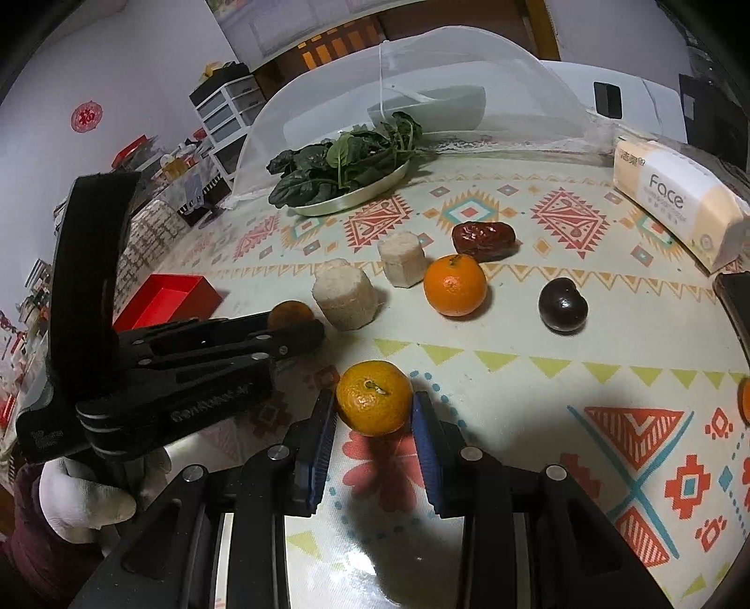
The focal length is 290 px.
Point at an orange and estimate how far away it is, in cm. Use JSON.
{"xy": [373, 392], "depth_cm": 10.9}
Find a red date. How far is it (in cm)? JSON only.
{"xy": [485, 241], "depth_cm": 17.0}
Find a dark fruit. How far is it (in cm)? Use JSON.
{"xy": [563, 309], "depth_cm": 12.1}
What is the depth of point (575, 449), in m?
0.096
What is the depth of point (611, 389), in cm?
10.3
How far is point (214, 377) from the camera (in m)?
0.089
